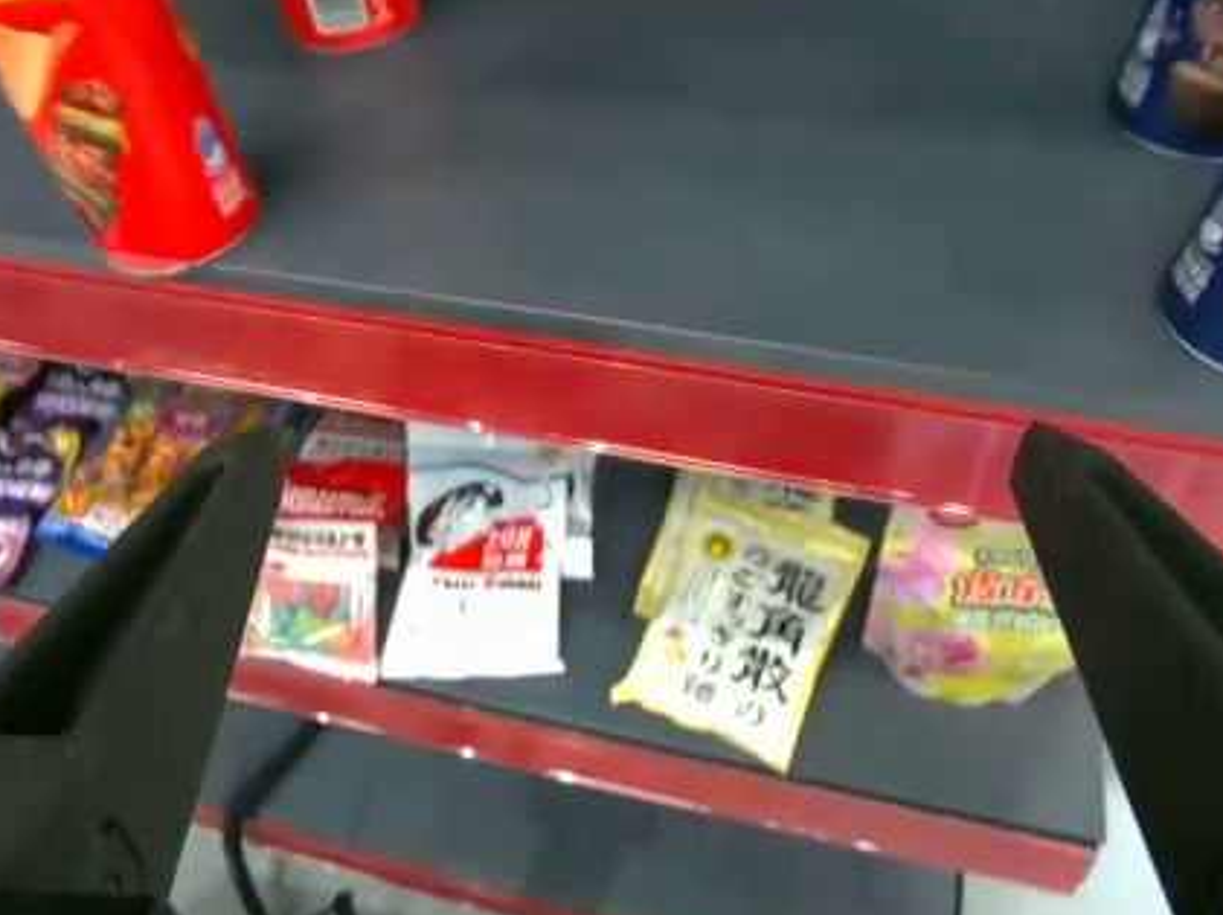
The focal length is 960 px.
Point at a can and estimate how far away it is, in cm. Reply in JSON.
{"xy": [71, 27], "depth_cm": 28.2}
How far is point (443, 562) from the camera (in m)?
0.74
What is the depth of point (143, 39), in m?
0.30
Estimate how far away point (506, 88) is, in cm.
42.8
